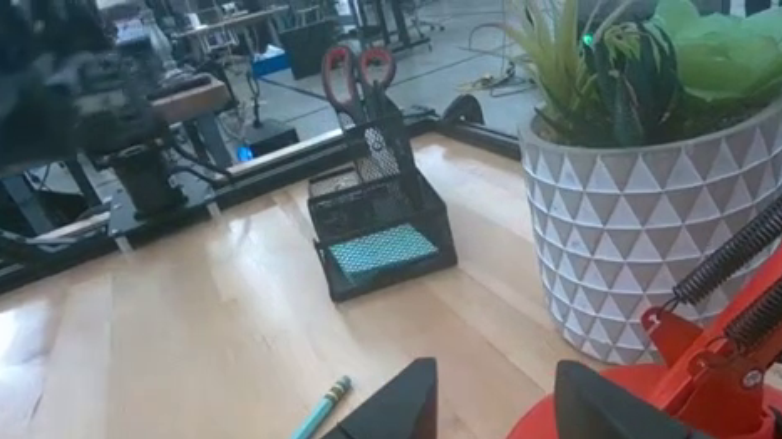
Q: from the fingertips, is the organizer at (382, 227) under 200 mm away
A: No.
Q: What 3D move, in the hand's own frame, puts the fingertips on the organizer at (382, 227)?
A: Left: 71 mm, then down: 52 mm, then forward: 372 mm.
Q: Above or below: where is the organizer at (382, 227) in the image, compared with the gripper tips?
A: Above.
